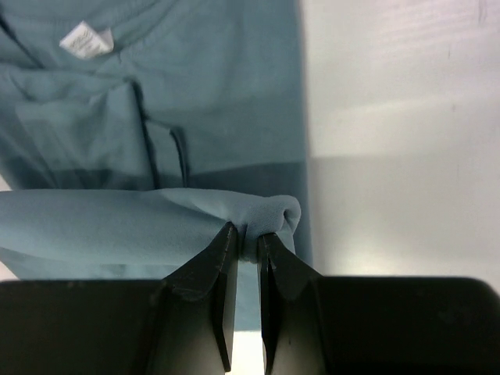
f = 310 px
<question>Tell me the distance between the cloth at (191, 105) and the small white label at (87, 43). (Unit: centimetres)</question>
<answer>Best guess: 7.6 centimetres.</answer>
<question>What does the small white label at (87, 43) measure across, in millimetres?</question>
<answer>It's about 29 millimetres across.</answer>
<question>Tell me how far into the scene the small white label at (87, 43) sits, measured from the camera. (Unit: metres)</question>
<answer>The small white label at (87, 43) sits about 0.193 metres away.</answer>
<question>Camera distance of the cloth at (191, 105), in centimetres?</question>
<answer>Somewhere near 19.9 centimetres.</answer>
